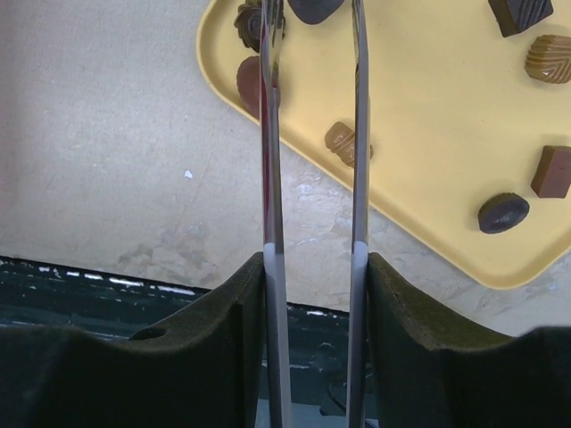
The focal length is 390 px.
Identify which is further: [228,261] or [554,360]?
[228,261]

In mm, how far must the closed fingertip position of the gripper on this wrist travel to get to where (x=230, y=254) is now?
168

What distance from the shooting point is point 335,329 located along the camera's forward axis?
1.105ft

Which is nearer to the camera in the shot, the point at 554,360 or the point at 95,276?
the point at 554,360

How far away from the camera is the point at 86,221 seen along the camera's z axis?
29.6 centimetres

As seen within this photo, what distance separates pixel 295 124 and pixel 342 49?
0.178 ft

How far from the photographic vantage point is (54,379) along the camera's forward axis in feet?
0.113

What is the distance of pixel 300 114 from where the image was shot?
0.831 feet

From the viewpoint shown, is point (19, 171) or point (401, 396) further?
point (19, 171)

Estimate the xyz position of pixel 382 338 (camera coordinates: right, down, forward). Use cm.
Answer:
(2.5, 3.2, 9.9)

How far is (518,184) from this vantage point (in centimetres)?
27.1

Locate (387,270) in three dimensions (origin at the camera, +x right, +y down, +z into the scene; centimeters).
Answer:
(3.2, 1.8, 11.9)

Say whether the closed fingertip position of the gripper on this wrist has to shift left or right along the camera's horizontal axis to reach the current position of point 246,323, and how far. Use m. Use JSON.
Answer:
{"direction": "left", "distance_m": 0.022}

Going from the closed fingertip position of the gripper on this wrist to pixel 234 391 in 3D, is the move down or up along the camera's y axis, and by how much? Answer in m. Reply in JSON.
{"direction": "down", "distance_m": 0.020}

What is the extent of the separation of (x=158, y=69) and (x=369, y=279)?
7.71 inches

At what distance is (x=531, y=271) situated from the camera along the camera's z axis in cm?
30.0

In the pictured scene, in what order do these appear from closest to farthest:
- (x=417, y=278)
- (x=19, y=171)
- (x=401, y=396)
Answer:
(x=401, y=396) → (x=19, y=171) → (x=417, y=278)

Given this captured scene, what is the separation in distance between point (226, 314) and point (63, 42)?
229 mm

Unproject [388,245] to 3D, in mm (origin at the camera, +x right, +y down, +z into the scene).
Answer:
(82, 25, 301)

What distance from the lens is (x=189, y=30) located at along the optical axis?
23.6 cm

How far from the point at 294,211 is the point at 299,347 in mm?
133

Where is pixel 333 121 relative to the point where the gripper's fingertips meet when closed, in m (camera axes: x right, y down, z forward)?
(0.020, -0.079, 0.106)

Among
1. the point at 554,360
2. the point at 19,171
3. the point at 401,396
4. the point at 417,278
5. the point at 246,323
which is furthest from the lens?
the point at 417,278

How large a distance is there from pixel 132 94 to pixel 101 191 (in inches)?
2.94

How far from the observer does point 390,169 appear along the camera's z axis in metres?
0.269

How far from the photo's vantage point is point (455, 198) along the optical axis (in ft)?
0.913

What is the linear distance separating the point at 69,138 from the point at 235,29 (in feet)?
0.433
